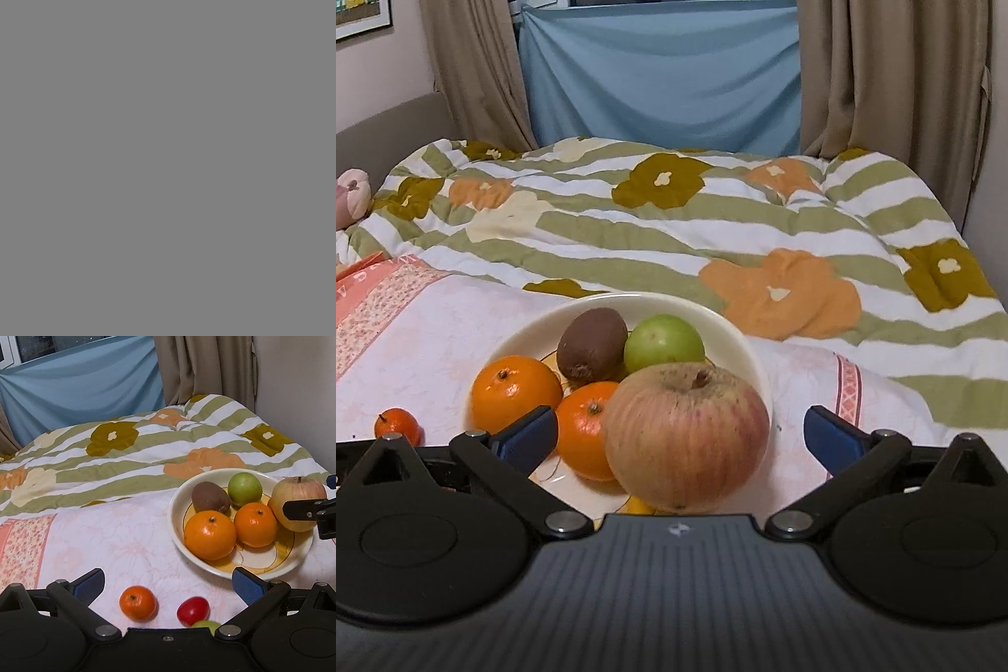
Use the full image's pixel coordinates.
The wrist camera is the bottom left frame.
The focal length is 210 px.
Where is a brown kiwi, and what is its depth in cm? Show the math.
Position in the image: (210, 496)
Edge pixels: (191, 496), (229, 498)
Size in the image = √((229 - 191)² + (498 - 496)²) = 38 px
Real size ≈ 5.4 cm
Depth = focal length · real size / size in the image = 210 · 5.4 / 38 = 29.8 cm
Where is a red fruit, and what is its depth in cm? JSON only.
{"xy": [192, 610], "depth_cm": 19.3}
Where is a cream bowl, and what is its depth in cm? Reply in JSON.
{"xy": [177, 530], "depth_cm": 26.2}
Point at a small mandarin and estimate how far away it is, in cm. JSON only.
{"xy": [137, 602], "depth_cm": 19.9}
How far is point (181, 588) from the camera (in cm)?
23.4
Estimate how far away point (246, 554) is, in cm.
24.8
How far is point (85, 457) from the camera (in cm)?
82.1
